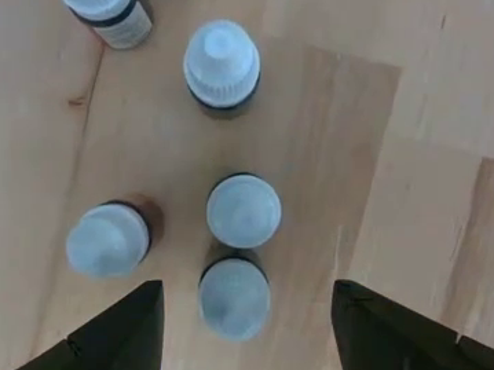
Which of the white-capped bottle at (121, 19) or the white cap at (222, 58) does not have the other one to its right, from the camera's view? The white cap.
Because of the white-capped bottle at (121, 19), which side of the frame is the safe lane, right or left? Right.
